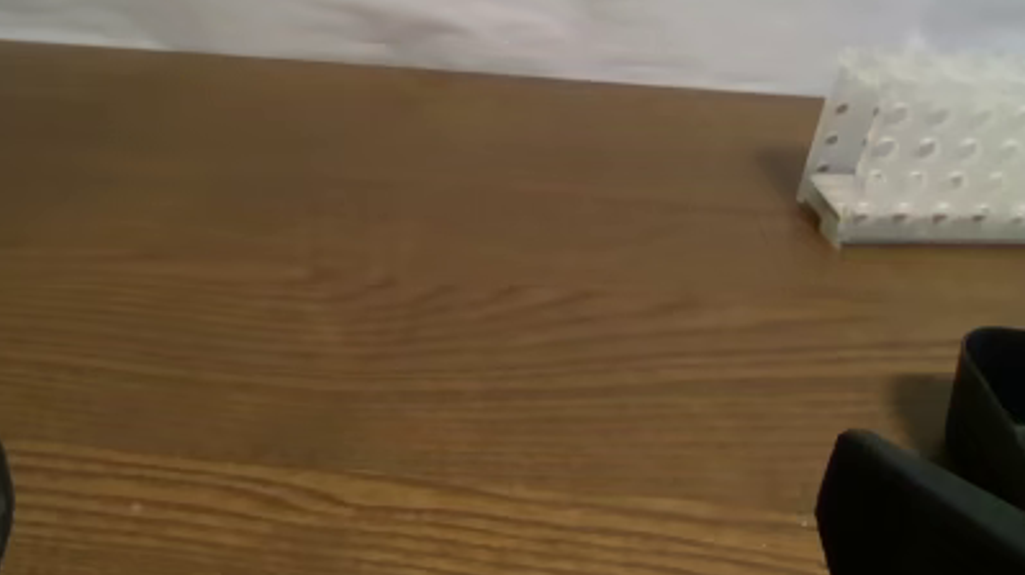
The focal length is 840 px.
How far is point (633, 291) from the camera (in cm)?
40.8
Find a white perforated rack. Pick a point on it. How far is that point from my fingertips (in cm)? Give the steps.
Where the fingertips would meet: at (410, 482), depth: about 9.6 cm
White perforated rack: at (977, 147), depth: about 42.3 cm
Forward = object depth - fingertip depth = 42.3 - 9.6 = 32.7 cm
Right of the fingertips: about 29.1 cm
Down from the fingertips: about -4.9 cm
Distance = sqrt(forward^2 + right^2 + down^2) = sqrt(32.7^2 + 29.1^2 + (-4.9)^2) = 44.0 cm
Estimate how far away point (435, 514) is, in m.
0.29
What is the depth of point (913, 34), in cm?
59.1
